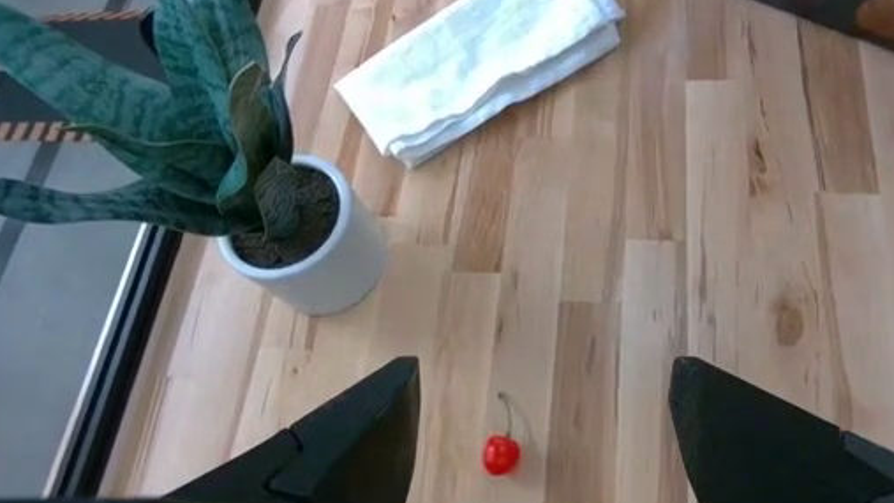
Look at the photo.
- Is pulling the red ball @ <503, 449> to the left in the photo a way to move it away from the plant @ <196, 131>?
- No.
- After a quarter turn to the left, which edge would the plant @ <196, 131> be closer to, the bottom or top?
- Bottom.
